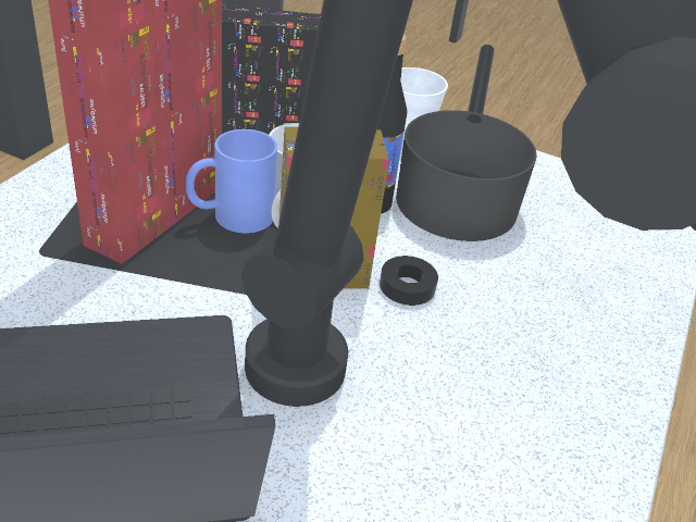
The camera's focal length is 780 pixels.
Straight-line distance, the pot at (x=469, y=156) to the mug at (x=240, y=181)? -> 35 centimeters
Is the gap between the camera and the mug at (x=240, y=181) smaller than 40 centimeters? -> no
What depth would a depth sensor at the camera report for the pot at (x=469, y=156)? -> 110 centimeters
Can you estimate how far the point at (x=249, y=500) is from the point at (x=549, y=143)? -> 246 centimeters
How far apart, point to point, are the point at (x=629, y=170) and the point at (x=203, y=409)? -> 50 centimeters
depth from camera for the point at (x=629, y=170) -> 34 centimeters
